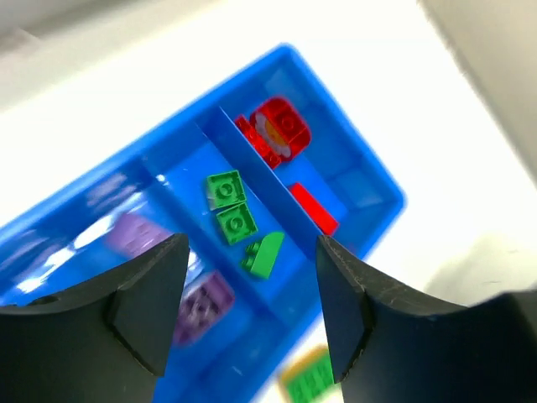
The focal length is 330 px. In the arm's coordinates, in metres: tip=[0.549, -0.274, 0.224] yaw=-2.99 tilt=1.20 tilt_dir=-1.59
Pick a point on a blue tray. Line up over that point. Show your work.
Blue tray: pixel (53, 248)
Spot straight below the gripper: (178, 270)
Offset right in the picture ≈ -0.102 m
Offset up in the picture ≈ 0.013 m
Picture right, in the arm's axes = (cos(yaw), sin(yaw)) = (cos(-2.99), sin(-2.99)) = (-0.989, -0.151)
Picture up, in the arm's axes = (-sin(yaw), cos(yaw)) = (0.151, -0.989)
Move = offset right * picture right + offset up * picture up = -0.102 * (-0.989, -0.151) + 0.013 * (0.151, -0.989) = (0.103, 0.003) m
New position = tip + move = (0.549, -0.274) + (0.103, 0.003) = (0.652, -0.271) m
Distance to move = sqrt(0.103^2 + 0.003^2) = 0.103 m
Lined up already (within 0.02 m)? 0.103 >= 0.02, so no
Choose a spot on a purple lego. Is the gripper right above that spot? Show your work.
Purple lego: pixel (132, 235)
Spot straight below the gripper: (178, 270)
Offset right in the picture ≈ -0.045 m
Offset up in the picture ≈ 0.026 m
Picture right, in the arm's axes = (cos(yaw), sin(yaw)) = (cos(-2.99), sin(-2.99)) = (-0.989, -0.151)
Picture up, in the arm's axes = (-sin(yaw), cos(yaw)) = (0.151, -0.989)
Move = offset right * picture right + offset up * picture up = -0.045 * (-0.989, -0.151) + 0.026 * (0.151, -0.989) = (0.048, -0.019) m
New position = tip + move = (0.549, -0.274) + (0.048, -0.019) = (0.597, -0.293) m
Distance to move = sqrt(0.048^2 + (-0.019)^2) = 0.052 m
Lined up (within 0.02 m)? 0.052 >= 0.02, so no
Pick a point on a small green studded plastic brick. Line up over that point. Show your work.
Small green studded plastic brick: pixel (224, 186)
Spot straight below the gripper: (178, 270)
Offset right in the picture ≈ 0.034 m
Offset up in the picture ≈ 0.081 m
Picture right, in the arm's axes = (cos(yaw), sin(yaw)) = (cos(-2.99), sin(-2.99)) = (-0.989, -0.151)
Picture up, in the arm's axes = (-sin(yaw), cos(yaw)) = (0.151, -0.989)
Move = offset right * picture right + offset up * picture up = 0.034 * (-0.989, -0.151) + 0.081 * (0.151, -0.989) = (-0.021, -0.085) m
New position = tip + move = (0.549, -0.274) + (-0.021, -0.085) = (0.528, -0.359) m
Distance to move = sqrt((-0.021)^2 + (-0.085)^2) = 0.088 m
Lined up already (within 0.02 m)? 0.088 >= 0.02, so no
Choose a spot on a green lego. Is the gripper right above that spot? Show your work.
Green lego: pixel (262, 252)
Spot straight below the gripper: (178, 270)
Offset right in the picture ≈ 0.069 m
Offset up in the picture ≈ 0.018 m
Picture right, in the arm's axes = (cos(yaw), sin(yaw)) = (cos(-2.99), sin(-2.99)) = (-0.989, -0.151)
Picture up, in the arm's axes = (-sin(yaw), cos(yaw)) = (0.151, -0.989)
Move = offset right * picture right + offset up * picture up = 0.069 * (-0.989, -0.151) + 0.018 * (0.151, -0.989) = (-0.066, -0.028) m
New position = tip + move = (0.549, -0.274) + (-0.066, -0.028) = (0.483, -0.302) m
Distance to move = sqrt((-0.066)^2 + (-0.028)^2) = 0.072 m
Lined up (within 0.02 m)? 0.072 >= 0.02, so no
